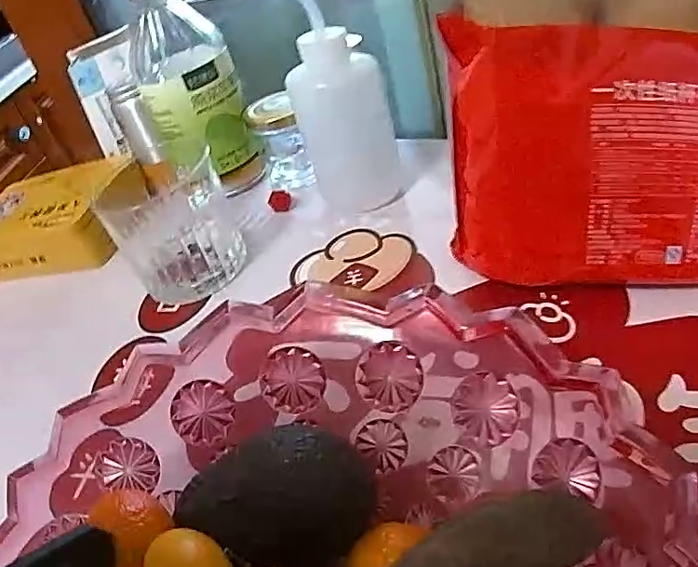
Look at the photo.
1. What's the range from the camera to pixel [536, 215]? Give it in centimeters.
28.2 cm
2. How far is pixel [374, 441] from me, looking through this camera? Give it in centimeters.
23.4 cm
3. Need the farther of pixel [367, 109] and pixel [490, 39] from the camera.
pixel [367, 109]
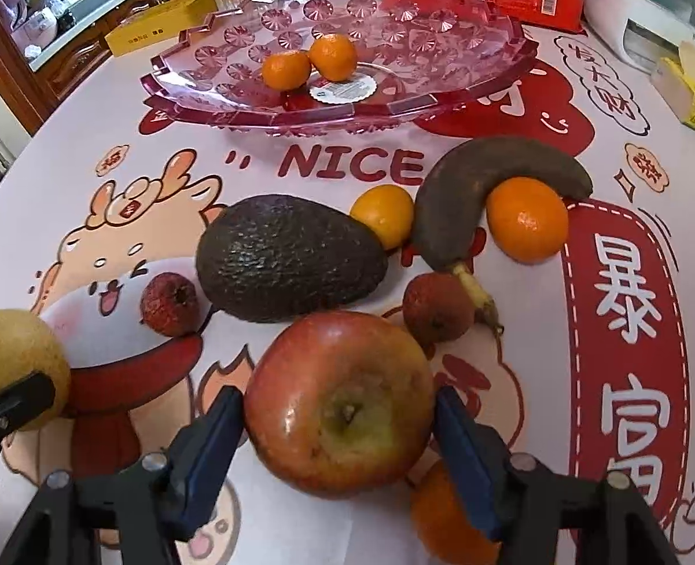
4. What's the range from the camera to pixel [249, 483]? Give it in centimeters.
13.5 cm
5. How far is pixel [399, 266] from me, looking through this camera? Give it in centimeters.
17.9 cm
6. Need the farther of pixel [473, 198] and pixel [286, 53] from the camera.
pixel [286, 53]
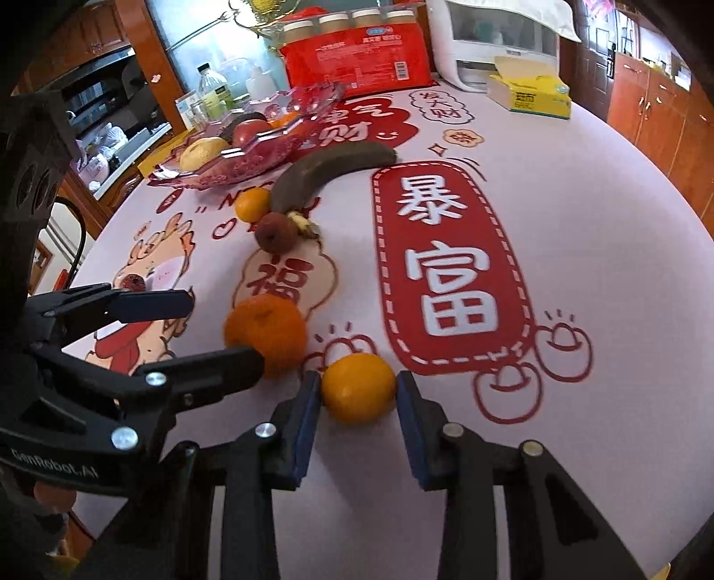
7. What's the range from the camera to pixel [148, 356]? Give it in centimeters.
17.6 cm
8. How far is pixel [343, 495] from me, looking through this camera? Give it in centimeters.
10.9 cm
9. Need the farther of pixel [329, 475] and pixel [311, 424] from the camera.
pixel [329, 475]
